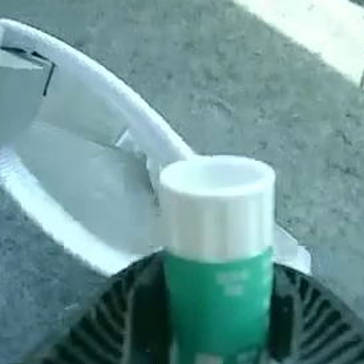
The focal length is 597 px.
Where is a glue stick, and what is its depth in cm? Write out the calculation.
Location: (218, 242)
Edges: (172, 317), (269, 317)
Apparent size = 269 − 172 = 97 px
True size ≈ 1.9 cm
Distance = focal length × true size / apparent size = 597 × 1.9 / 97 = 11.7 cm
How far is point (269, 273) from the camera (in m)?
0.118
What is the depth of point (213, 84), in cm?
40.7
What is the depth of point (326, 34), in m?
0.428
